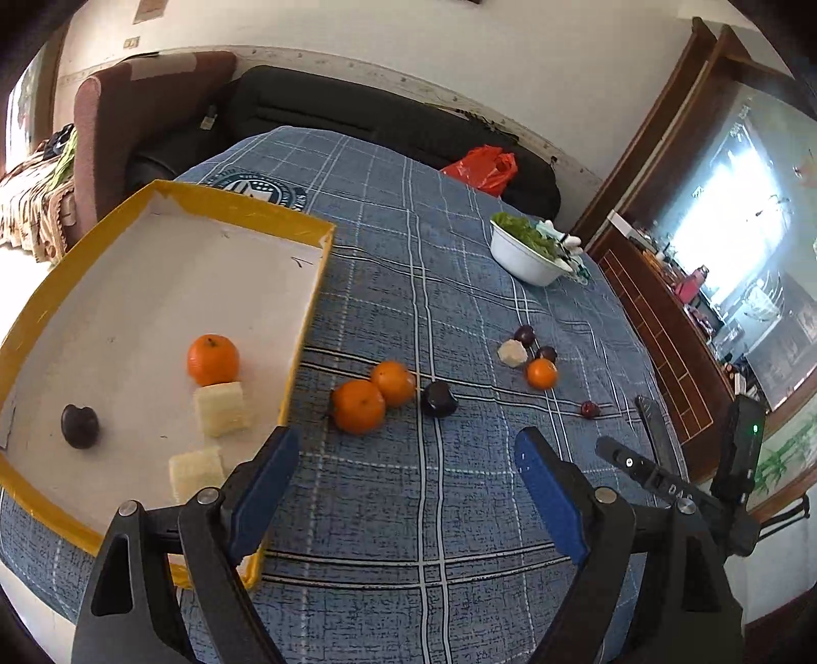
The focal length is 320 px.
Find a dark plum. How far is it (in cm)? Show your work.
Position in the image: (437, 399)
Opposite edges: (431, 382), (443, 417)
Size in pixels = √((443 - 431)² + (417 - 382)²) = 37 px
Real size ≈ 2.9 cm
Distance = focal length × real size / size in pixels = 320 × 2.9 / 37 = 25.1 cm
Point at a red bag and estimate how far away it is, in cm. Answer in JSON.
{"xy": [482, 166], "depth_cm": 103.6}
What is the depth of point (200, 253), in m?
0.248
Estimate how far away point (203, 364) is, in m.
0.166
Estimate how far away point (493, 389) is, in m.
0.296
